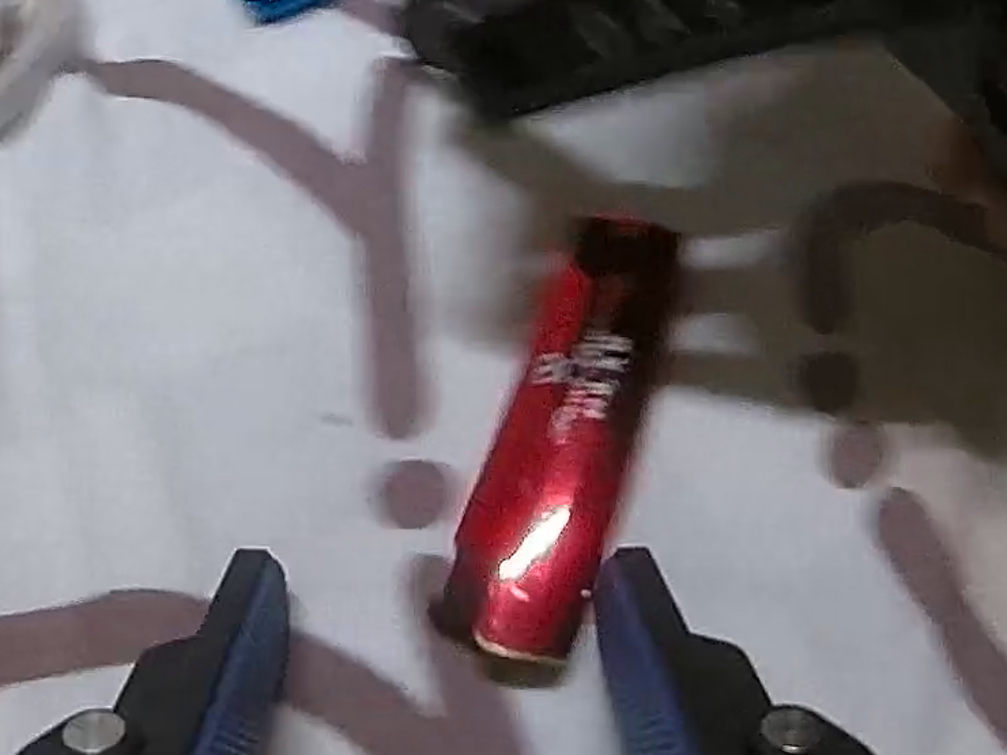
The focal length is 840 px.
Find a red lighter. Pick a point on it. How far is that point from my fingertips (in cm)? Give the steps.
Where the fingertips would meet: at (433, 577), depth ≈ 13.1 cm
Red lighter: at (538, 517), depth ≈ 12.2 cm
Ahead = object depth − fingertip depth = 12.2 − 13.1 = -0.9 cm
Right of the fingertips ≈ 1.6 cm
Down from the fingertips ≈ -1.1 cm
Distance = √(ahead² + right² + down²) = √((-0.9)² + 1.6² + (-1.1)²) = 2.1 cm
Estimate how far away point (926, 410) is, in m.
0.137
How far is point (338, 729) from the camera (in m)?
0.114
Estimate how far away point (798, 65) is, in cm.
18.1
